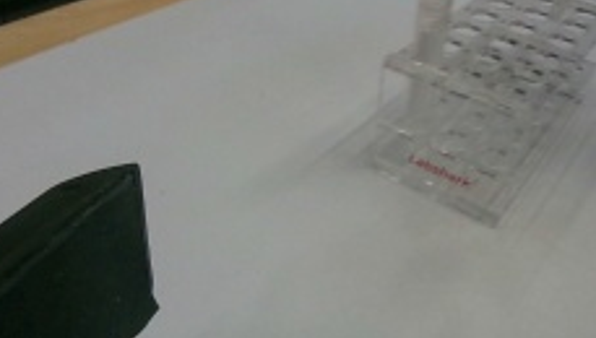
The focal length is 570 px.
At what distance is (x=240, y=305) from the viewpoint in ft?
0.85

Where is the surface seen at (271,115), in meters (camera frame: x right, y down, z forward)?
(-0.015, -0.034, 0.368)

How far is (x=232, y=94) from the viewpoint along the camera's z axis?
1.262 feet

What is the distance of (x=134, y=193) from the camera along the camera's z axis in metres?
0.09

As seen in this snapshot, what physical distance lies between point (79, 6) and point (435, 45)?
0.37 meters

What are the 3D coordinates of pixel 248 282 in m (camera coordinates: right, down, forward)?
(-0.022, 0.052, 0.267)

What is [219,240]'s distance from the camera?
0.29m

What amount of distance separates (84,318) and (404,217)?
9.30 inches

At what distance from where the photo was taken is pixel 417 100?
0.28m

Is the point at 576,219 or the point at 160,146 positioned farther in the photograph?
the point at 160,146

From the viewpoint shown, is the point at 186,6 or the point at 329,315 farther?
the point at 186,6

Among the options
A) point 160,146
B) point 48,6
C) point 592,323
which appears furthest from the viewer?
point 48,6

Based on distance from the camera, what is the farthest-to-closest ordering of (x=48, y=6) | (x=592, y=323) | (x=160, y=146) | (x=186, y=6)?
(x=48, y=6) → (x=186, y=6) → (x=160, y=146) → (x=592, y=323)

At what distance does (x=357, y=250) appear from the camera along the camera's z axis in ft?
0.92

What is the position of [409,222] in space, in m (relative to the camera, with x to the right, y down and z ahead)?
(0.060, 0.028, 0.295)

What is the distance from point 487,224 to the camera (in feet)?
0.96

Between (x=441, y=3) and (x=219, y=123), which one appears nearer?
(x=441, y=3)

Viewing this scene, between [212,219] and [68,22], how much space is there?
29.1 centimetres

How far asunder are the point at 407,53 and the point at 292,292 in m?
0.13

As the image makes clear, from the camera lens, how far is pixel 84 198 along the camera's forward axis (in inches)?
3.16

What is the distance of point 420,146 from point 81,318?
0.24m

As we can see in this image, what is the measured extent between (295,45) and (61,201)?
37.1cm

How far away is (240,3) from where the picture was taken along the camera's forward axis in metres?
0.49
